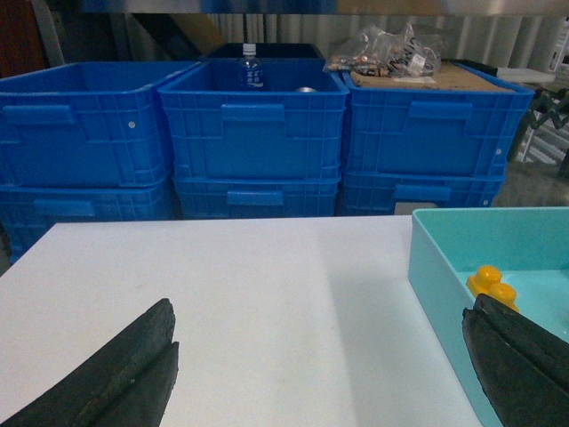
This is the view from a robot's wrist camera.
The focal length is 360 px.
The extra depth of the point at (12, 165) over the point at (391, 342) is 198 millimeters.
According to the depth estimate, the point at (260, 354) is 384 millimeters from the camera.
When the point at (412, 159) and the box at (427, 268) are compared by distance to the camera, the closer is the box at (427, 268).
